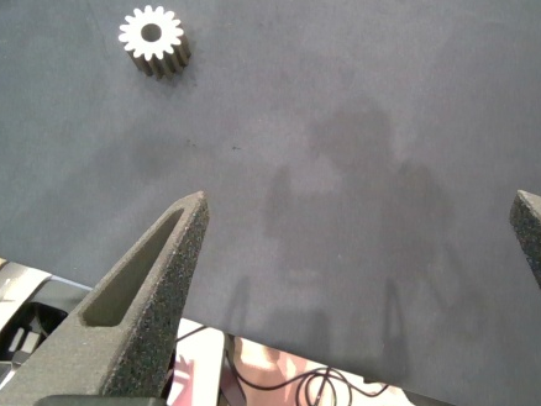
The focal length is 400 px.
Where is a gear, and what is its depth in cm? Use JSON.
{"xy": [153, 38], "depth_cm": 28.6}
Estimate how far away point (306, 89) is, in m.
0.303
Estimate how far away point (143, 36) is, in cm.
27.9
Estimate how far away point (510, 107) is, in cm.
31.5
